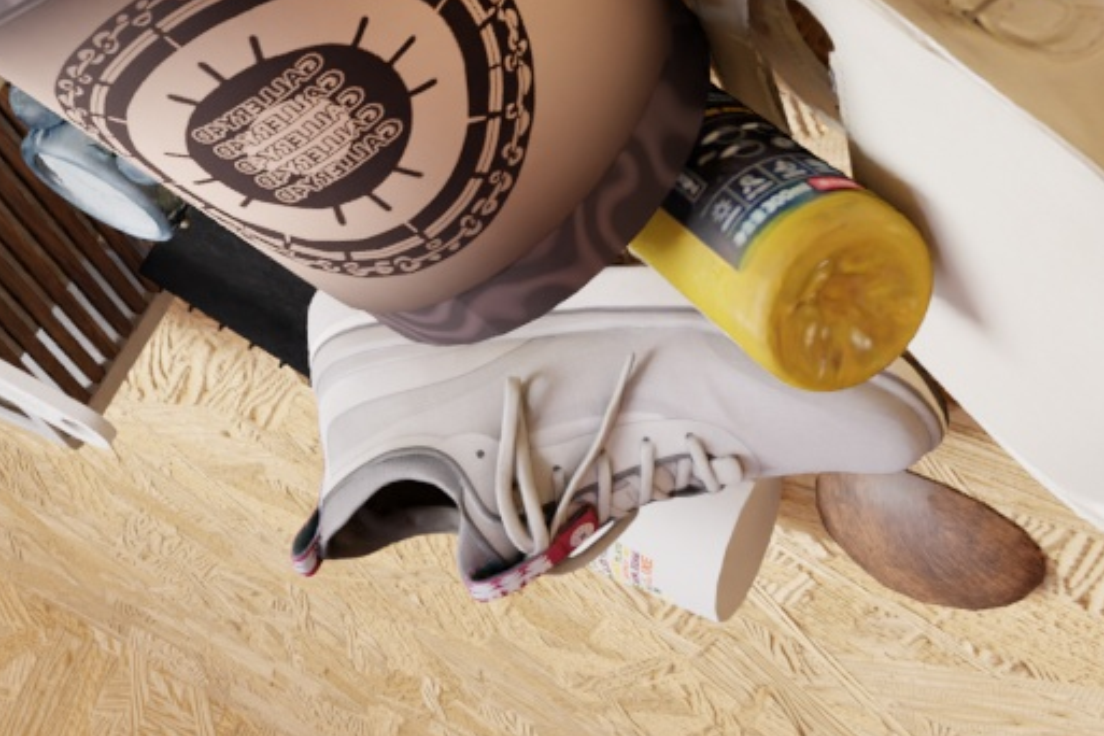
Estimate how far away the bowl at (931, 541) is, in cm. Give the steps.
Edges: (817, 477), (1044, 580)
Actual size ≈ 10.9 cm
Size in pixels = √((1044 − 817)² + (580 − 477)²) = 249 px
Focal length ≈ 1970 px
Distance from the camera = focal length × actual size / size in pixels = 1970 × 10.9 / 249 = 86.2 cm
